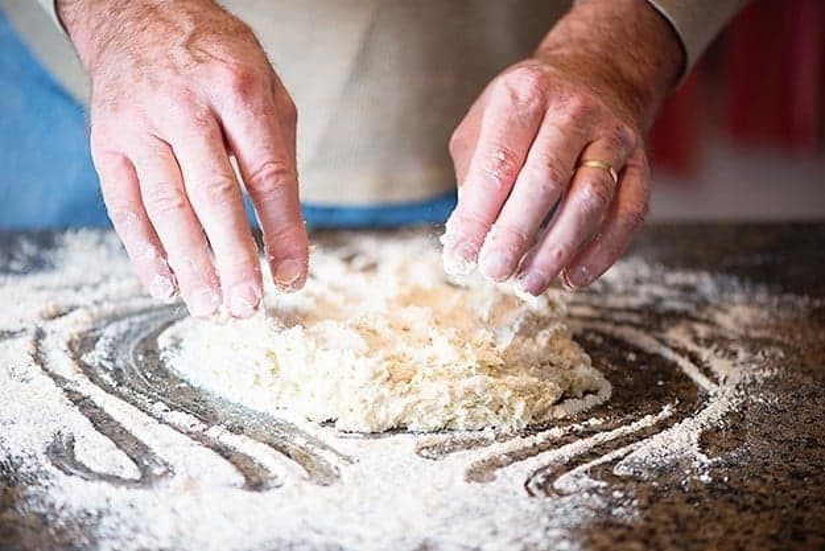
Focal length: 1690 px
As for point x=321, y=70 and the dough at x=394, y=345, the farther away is point x=321, y=70.
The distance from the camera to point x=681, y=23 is 97.1 centimeters.
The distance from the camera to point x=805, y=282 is 109.7 centimeters.
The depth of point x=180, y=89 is 78.6 centimeters.
